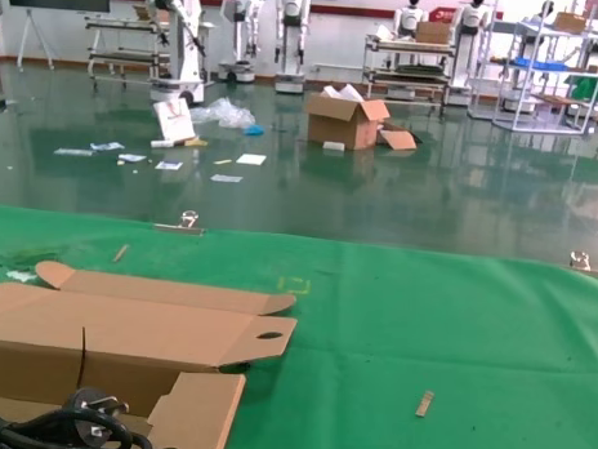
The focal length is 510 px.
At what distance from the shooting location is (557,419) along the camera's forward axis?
16.72 inches

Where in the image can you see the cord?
[14,438]

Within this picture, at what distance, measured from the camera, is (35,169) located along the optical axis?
11.028ft

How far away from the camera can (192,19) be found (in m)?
5.157

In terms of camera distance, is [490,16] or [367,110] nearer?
[367,110]

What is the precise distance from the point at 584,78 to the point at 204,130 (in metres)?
3.632

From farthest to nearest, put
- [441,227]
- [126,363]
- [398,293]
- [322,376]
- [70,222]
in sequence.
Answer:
[441,227], [70,222], [398,293], [322,376], [126,363]

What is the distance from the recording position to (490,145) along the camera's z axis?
457.7 cm

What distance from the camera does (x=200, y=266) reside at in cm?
66.1

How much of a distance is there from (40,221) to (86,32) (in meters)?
5.968

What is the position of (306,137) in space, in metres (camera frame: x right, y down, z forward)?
(0.065, -0.756, 4.472)

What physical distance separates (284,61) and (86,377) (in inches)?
229.08

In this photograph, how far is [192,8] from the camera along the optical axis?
517.0cm

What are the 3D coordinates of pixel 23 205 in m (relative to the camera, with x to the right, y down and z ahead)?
(-1.531, -0.102, 2.852)

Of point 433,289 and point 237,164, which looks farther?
point 237,164

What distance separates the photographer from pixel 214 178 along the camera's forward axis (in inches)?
134.70

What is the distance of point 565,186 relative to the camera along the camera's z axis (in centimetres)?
369.3

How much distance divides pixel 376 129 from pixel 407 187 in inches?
41.04
